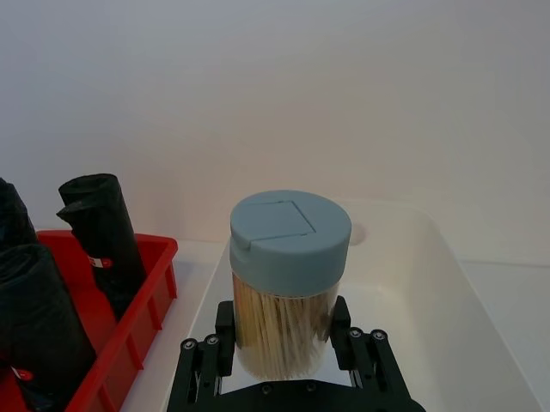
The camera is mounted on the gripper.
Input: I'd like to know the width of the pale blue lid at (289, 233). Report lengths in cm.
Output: ~4.2 cm
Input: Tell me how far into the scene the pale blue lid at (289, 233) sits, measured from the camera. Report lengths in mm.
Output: ~118 mm
